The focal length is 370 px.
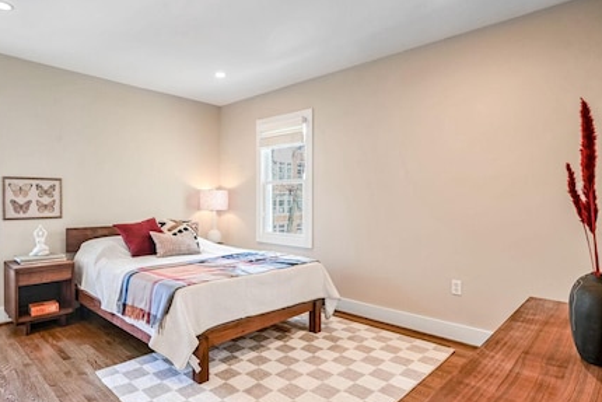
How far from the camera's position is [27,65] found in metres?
3.42

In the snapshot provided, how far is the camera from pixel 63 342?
9.65 ft

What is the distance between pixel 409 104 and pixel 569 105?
1169 millimetres

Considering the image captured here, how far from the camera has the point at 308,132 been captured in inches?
172

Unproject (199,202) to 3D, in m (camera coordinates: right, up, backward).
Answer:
(-1.46, -0.02, -5.12)

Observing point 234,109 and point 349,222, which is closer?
point 349,222

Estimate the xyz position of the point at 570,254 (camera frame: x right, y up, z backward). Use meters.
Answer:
(1.89, -0.38, -2.92)

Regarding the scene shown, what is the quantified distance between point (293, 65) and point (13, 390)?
3.61m

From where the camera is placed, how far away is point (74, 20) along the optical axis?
2704 millimetres

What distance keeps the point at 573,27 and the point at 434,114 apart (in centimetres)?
104

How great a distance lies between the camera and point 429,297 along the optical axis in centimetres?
354

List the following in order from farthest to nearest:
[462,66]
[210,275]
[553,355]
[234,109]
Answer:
[234,109]
[462,66]
[210,275]
[553,355]

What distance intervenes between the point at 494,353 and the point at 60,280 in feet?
12.0

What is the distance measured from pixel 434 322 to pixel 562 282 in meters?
1.01

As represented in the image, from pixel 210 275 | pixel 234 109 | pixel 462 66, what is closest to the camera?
pixel 210 275

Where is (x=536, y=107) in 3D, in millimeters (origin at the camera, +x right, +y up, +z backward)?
(1734, 702, -3047)

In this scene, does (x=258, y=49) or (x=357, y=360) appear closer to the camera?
(x=357, y=360)

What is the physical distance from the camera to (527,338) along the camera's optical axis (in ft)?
4.27

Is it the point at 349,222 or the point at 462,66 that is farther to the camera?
the point at 349,222

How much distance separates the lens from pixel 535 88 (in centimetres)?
305

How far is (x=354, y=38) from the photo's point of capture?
10.9ft

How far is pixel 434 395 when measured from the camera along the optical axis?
2.83 ft

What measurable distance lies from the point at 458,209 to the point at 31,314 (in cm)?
392
